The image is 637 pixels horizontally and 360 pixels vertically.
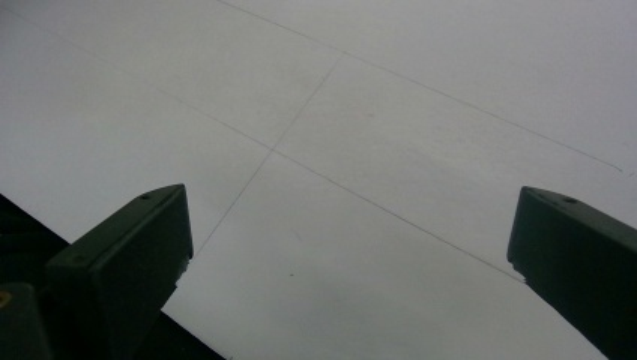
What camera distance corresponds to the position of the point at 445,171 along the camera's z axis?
0.20m

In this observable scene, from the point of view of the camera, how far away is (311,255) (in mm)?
181

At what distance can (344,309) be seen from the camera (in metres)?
0.17

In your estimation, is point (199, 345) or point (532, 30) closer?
point (199, 345)

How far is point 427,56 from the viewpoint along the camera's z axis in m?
0.23

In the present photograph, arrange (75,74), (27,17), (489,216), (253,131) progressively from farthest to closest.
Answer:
(27,17), (75,74), (253,131), (489,216)

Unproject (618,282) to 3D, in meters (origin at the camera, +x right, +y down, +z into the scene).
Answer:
(0.056, 0.019, 0.061)

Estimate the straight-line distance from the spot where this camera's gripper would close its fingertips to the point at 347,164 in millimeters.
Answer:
91

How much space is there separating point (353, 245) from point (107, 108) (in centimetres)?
19.1

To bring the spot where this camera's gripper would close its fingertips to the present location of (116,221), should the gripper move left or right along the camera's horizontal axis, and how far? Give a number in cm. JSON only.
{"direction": "left", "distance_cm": 5.5}

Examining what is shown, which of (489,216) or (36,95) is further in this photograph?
(36,95)

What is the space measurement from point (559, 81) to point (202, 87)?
0.806ft

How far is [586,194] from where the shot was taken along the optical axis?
0.19 m

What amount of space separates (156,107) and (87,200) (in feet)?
0.24

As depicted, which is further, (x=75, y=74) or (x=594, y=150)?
(x=75, y=74)

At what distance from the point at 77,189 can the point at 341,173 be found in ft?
0.54

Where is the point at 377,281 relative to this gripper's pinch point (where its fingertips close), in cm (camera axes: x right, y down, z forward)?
(2.3, 4.8, 6.2)

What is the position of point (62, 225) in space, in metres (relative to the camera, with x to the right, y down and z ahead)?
(-0.152, 0.027, 0.192)

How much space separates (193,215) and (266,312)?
2.80 inches

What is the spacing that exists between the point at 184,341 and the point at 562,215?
172 millimetres

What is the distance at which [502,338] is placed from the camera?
162 mm

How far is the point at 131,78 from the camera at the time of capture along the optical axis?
0.766 feet

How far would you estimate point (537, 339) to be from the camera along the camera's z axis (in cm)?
16.1

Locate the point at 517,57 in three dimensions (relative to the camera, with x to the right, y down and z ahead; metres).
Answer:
(0.141, -0.086, 0.229)

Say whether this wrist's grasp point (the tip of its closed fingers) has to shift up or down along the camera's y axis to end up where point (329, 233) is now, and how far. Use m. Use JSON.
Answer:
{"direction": "down", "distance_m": 0.024}

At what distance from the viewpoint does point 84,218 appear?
19.3cm

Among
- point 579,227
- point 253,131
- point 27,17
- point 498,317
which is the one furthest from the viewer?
point 27,17
